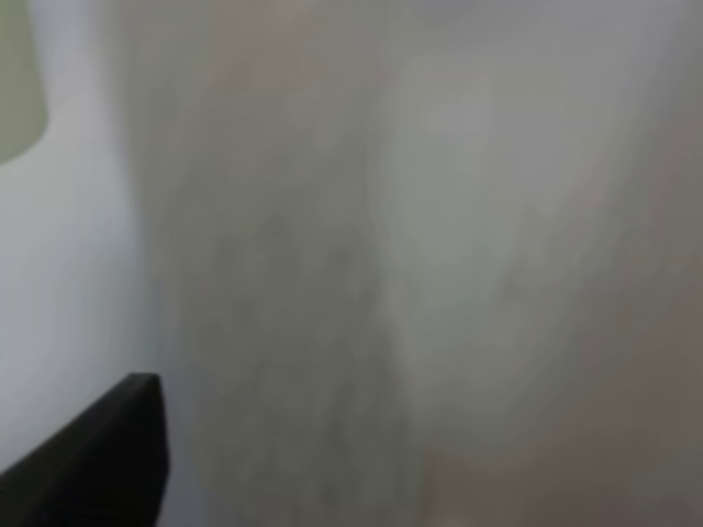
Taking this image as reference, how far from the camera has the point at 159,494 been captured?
0.379 ft

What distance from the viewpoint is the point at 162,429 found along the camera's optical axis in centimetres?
11.7

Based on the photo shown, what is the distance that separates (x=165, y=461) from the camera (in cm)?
11.9

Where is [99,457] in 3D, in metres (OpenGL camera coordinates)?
(-0.034, -0.026, -0.090)

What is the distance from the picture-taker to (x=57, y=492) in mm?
80

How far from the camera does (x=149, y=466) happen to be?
11.0cm

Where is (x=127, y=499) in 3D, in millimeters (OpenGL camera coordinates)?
(-33, -35, -101)

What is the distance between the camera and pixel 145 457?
108 mm

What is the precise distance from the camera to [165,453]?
0.119m

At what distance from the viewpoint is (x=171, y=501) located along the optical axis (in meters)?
0.161

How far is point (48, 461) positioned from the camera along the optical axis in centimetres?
8.7
